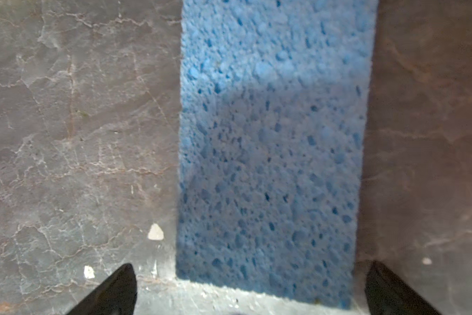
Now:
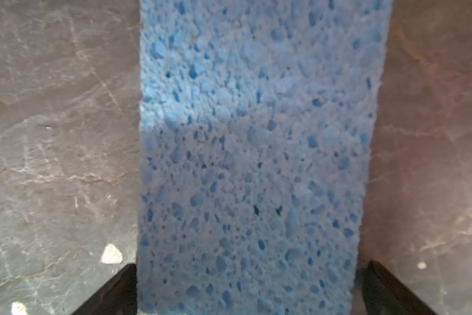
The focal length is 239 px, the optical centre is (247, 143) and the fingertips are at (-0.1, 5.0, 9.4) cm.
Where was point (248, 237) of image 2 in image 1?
[260, 219]
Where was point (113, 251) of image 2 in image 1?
[157, 230]
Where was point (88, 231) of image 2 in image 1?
[140, 212]
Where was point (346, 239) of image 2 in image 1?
[345, 224]
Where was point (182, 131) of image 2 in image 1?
[209, 133]
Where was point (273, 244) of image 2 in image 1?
[281, 226]
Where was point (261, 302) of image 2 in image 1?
[272, 276]
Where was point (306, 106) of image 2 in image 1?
[306, 111]
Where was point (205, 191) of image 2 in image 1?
[227, 180]
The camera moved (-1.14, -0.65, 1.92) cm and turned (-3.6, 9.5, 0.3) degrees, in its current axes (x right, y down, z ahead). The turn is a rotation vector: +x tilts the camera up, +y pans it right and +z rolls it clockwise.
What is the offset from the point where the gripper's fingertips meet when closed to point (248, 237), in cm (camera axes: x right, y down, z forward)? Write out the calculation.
Same point in image 1: (260, 219)
Lens distortion: small
Without the rotation = (260, 219) rotated by (3.6, -9.5, -0.3) degrees = (221, 203)
Parallax in y = 203 - 237 = -34 px
Pixels from centre = 203 - 143 = 60 px
Depth = (focal length * move down - pixels from centre * move ahead) / parallax = (239 * (-0.65) - 60 * 1.92) / (-34) = (-155.35 - 115.2) / (-34) = -270.55 / (-34) = 8.0 cm
Right of the camera ~ 0.0 cm
Down from the camera ~ 2.9 cm
Offset = (right, down, depth) - fingertips = (0.0, 2.9, 8.0) - (-0.1, 5.0, 9.4) = (0.1, -2.1, -1.4) cm
Between the fingers? no
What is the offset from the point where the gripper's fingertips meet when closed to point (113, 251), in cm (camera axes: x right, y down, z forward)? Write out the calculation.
Same point in image 1: (157, 230)
Lens distortion: small
Without the rotation = (157, 230) rotated by (3.6, -9.5, -0.3) degrees = (111, 220)
Parallax in y = 220 - 251 = -31 px
Pixels from centre = 220 - 143 = 77 px
Depth = (focal length * move down - pixels from centre * move ahead) / parallax = (239 * (-0.65) - 77 * 1.92) / (-31) = (-155.35 - 147.84) / (-31) = -303.19 / (-31) = 9.8 cm
Right of the camera ~ -5.5 cm
Down from the camera ~ 4.1 cm
Offset = (right, down, depth) - fingertips = (-5.5, 4.1, 9.8) - (-0.1, 5.0, 9.4) = (-5.4, -0.9, 0.4) cm
Between the fingers? no
